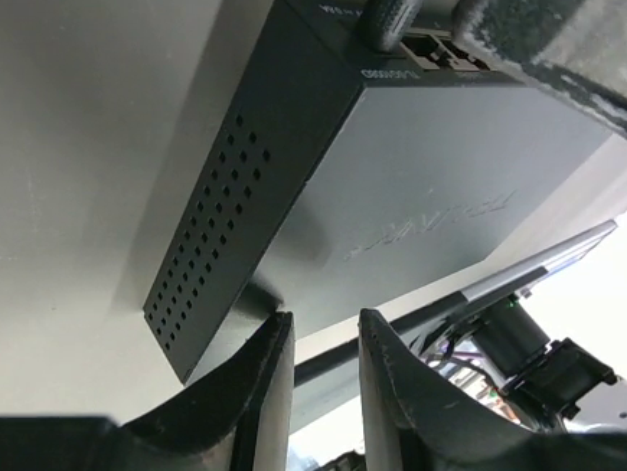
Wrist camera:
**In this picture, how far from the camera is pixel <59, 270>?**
12.3cm.

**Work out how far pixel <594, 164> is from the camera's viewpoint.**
37.2cm.

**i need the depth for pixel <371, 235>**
14.5cm.

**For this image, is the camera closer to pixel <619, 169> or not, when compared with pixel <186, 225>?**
No.

